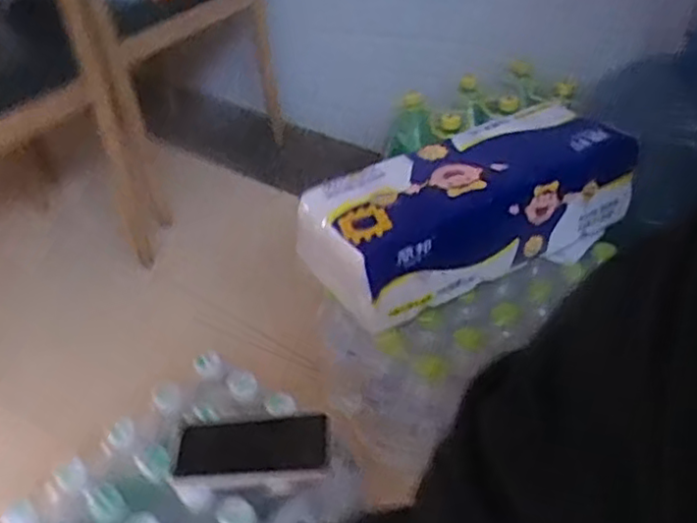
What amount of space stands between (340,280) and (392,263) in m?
0.077

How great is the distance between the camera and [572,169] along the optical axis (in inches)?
34.94

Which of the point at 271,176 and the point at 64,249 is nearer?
the point at 64,249

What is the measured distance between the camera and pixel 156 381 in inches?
50.65

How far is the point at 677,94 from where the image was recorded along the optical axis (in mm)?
1051

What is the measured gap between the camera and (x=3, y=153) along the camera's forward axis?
155.0cm

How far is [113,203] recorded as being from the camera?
1.361 meters

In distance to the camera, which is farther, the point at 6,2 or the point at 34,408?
the point at 6,2

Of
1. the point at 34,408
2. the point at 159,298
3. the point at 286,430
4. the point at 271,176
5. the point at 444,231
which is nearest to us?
the point at 286,430

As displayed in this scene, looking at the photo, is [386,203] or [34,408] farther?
[34,408]

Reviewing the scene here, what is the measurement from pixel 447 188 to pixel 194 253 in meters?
0.664

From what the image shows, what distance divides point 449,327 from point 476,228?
130mm

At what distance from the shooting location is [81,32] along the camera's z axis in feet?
3.809

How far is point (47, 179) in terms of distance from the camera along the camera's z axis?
5.240 feet

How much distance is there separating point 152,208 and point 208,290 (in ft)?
0.658

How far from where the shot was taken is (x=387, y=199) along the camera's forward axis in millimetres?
836

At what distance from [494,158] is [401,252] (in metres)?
0.204

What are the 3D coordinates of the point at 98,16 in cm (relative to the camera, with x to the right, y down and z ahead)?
(-41.7, -40.9, 117.0)

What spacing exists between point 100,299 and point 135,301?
0.218 ft

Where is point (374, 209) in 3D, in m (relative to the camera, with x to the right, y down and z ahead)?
(0.031, -0.061, 0.826)

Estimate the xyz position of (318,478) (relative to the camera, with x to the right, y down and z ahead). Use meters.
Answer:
(-0.030, 0.216, 0.698)

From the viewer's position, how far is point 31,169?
157.9 centimetres

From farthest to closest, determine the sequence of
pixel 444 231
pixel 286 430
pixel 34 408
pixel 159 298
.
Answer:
1. pixel 159 298
2. pixel 34 408
3. pixel 444 231
4. pixel 286 430
